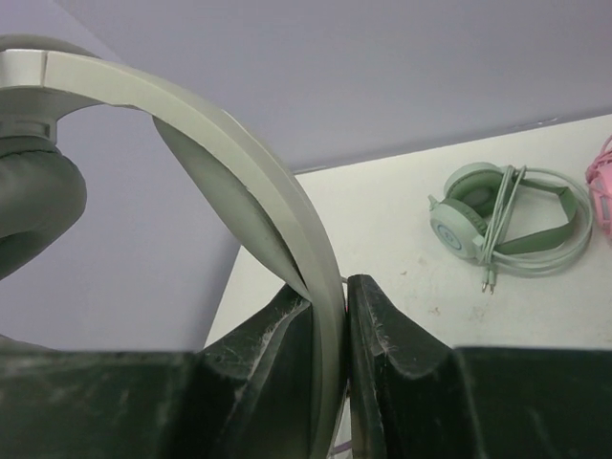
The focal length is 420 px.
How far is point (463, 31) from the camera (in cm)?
62.3
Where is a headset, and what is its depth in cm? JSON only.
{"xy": [481, 186], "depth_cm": 65.3}
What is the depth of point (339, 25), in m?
0.662
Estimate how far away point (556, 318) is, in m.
0.568
